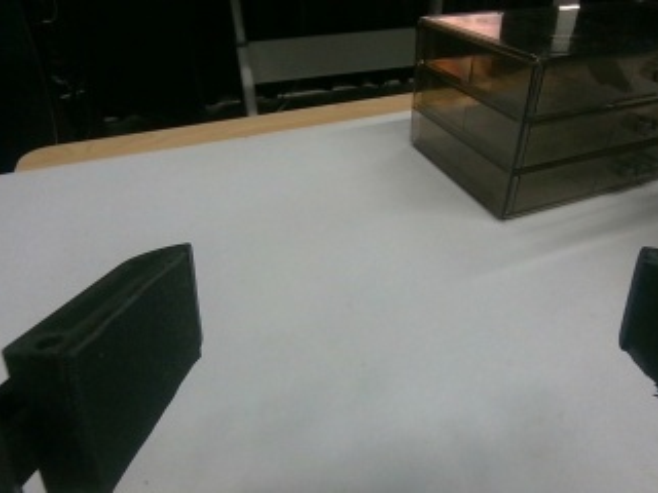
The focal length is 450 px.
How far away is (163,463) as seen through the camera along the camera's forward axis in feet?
0.584

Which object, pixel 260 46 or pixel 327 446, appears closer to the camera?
pixel 327 446

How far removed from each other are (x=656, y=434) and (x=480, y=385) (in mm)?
72

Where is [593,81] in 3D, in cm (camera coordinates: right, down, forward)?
(15.7, -9.9, 25.2)

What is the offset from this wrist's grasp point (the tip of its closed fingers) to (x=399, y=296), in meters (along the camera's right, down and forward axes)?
(0.019, 0.020, 0.130)

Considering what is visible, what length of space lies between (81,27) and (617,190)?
184.8cm

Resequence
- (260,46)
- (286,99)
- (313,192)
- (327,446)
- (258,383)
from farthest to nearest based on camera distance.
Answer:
(286,99)
(260,46)
(313,192)
(258,383)
(327,446)

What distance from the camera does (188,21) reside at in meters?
1.517

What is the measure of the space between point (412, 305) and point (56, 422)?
0.636ft

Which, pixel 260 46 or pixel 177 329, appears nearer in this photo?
pixel 177 329

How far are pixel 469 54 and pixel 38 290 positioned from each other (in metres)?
0.295

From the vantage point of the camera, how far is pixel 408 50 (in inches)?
70.54

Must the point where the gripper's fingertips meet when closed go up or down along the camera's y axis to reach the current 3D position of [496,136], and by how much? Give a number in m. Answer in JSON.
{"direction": "up", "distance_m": 0.078}

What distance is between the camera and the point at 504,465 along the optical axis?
166 mm

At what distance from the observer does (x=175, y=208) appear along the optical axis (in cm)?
32.4

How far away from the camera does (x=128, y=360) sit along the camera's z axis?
0.070 meters

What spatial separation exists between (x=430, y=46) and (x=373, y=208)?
128mm

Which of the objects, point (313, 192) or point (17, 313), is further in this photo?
point (313, 192)

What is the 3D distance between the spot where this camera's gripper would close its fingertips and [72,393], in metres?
0.075

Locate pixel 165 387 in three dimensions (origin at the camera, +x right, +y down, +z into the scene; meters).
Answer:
(-0.028, 0.024, 0.080)

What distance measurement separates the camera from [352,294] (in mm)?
245

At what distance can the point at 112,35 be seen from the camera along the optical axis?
1.609m

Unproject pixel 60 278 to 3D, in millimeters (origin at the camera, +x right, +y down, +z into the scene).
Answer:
(-154, 18, 270)

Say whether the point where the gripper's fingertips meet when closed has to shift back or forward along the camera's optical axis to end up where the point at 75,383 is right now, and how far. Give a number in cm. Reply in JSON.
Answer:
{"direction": "back", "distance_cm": 5.3}

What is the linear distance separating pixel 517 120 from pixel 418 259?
101 millimetres

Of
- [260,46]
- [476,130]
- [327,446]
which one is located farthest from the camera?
[260,46]

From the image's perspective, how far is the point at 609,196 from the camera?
310mm
